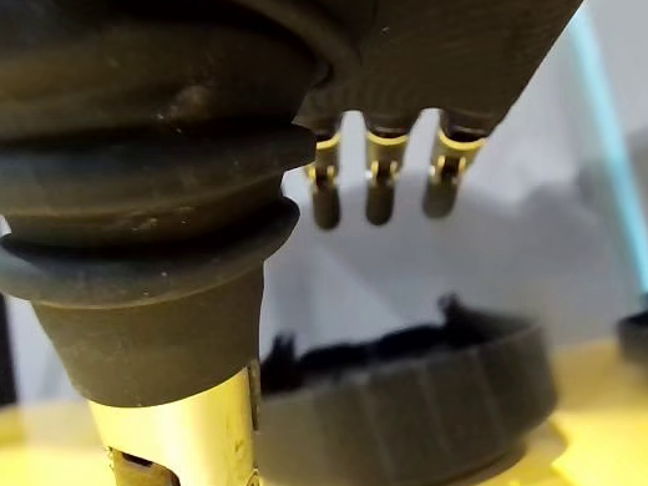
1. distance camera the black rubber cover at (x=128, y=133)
5.3cm.
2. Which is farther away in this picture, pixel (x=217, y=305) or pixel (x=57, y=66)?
Pixel (x=217, y=305).
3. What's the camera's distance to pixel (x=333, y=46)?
6.4cm.
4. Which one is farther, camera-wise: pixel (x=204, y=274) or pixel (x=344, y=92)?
Pixel (x=344, y=92).
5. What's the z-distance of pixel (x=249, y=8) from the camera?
5.3cm.
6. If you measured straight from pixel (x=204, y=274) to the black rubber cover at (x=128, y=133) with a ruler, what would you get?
2.3cm.
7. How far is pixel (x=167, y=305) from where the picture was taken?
6.5cm.
